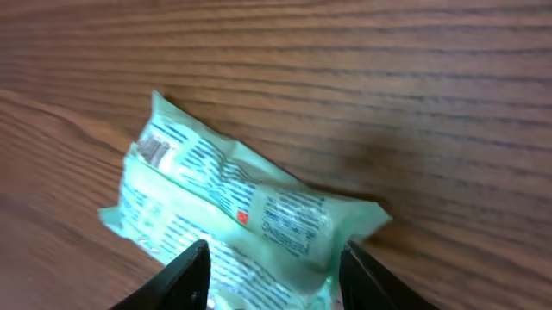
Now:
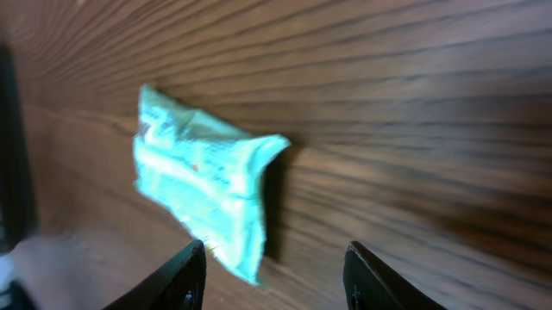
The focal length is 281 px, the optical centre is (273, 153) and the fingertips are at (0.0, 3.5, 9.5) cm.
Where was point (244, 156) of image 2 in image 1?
[334, 221]
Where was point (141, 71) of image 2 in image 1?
[145, 70]
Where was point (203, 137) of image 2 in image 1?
[265, 183]
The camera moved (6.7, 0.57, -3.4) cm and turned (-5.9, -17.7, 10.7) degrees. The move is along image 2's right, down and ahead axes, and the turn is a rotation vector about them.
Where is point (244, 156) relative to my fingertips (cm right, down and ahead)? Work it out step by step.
In image 1: (334, 221)
Lens distortion: small
With the camera's turn undone = (334, 221) rotated by (5.9, 17.7, -10.7) degrees = (443, 175)
Disparity in x = 443 − 244 = 199 px
Pixels from centre = 443 − 273 = 170 px
Depth = (focal length × move right − pixels from centre × move ahead) ÷ disparity = (281 × 6.7 − 170 × (-3.4)) ÷ 199 = (1882.7 − (-578)) ÷ 199 = 2460.7 ÷ 199 = 12.4 cm
Right of the camera = (x − centre x) × depth ÷ focal length = (244 − 273) × 12.4 ÷ 281 = -1.3 cm
Down from the camera = (y − centre y) × depth ÷ focal length = (156 − 153) × 12.4 ÷ 281 = 0.1 cm
Offset = (right, down, depth) − fingertips = (-1.3, 0.1, 12.4) − (0.0, 3.5, 9.5) = (-1.3, -3.4, 2.9) cm
Between the fingers? no
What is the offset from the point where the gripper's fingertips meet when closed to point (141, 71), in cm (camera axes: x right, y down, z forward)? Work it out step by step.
In image 1: (145, 70)
Lens distortion: small
With the camera's turn undone = (145, 70) rotated by (5.9, 17.7, -10.7) degrees = (222, 63)
Disparity in x = 222 − 141 = 81 px
Pixels from centre = 222 − 273 = -51 px
Depth = (focal length × move right − pixels from centre × move ahead) ÷ disparity = (281 × 6.7 − (-51) × (-3.4)) ÷ 81 = (1882.7 − 173.4) ÷ 81 = 1709.3 ÷ 81 = 21.1 cm
Right of the camera ≈ -10.0 cm
Down from the camera ≈ -6.3 cm
Offset = (right, down, depth) − fingertips = (-10.0, -6.3, 21.1) − (0.0, 3.5, 9.5) = (-10.0, -9.8, 11.6) cm
Between the fingers? no
